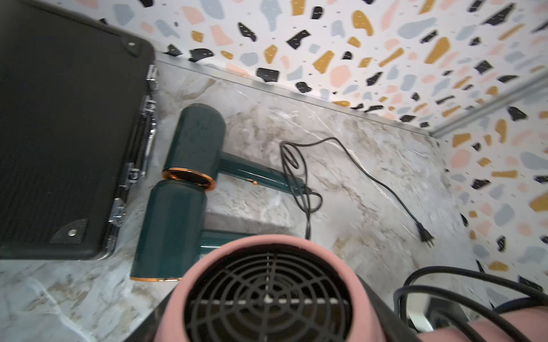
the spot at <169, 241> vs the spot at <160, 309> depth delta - 0.160 m.
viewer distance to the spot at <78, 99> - 0.233 m.
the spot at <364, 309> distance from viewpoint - 0.061 m.
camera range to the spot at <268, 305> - 0.070 m.
